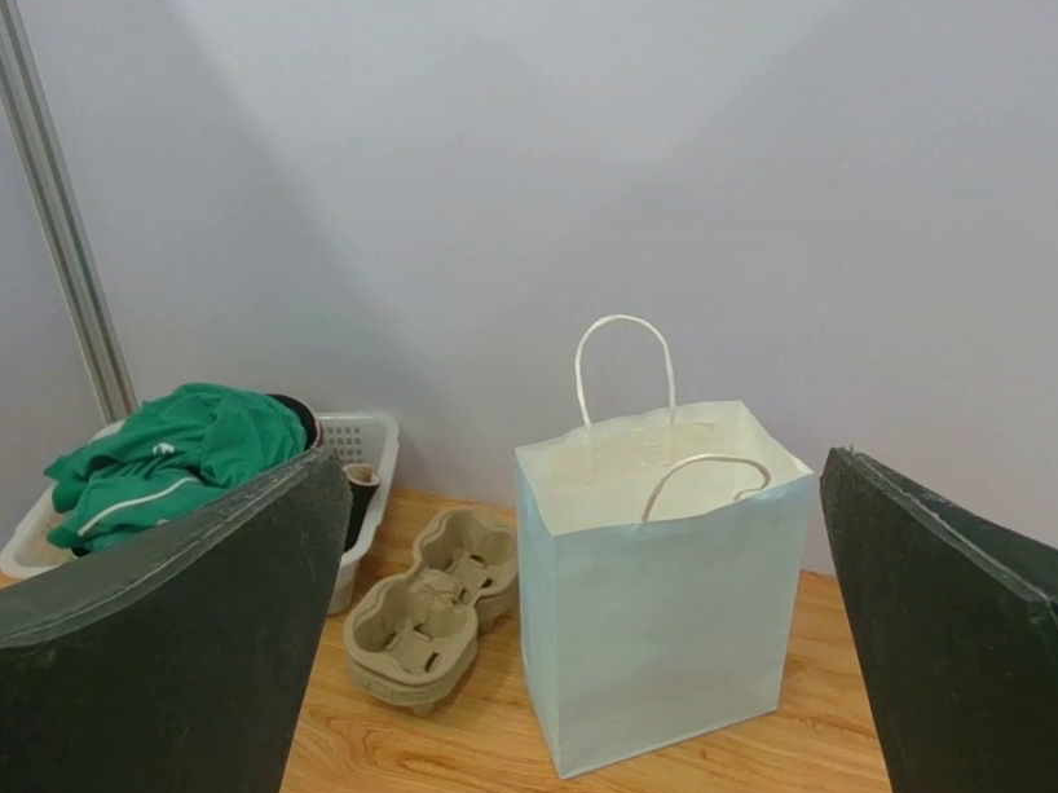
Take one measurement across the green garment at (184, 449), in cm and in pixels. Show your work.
Physical size ~ 23.8 cm
Opposite edges: (57, 510), (280, 404)
Size in the image = sqrt((280 - 57)**2 + (510 - 404)**2) = 247 px
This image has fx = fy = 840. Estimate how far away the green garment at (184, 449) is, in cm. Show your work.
Distance = focal length * physical size / size in the image = 840 * 23.8 / 247 = 80.9 cm
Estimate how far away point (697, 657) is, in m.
0.681
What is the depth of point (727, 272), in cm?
78.6
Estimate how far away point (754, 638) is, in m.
0.693
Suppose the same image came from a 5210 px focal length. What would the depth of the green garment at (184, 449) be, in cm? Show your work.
Distance = focal length * physical size / size in the image = 5210 * 23.8 / 247 = 502.0 cm
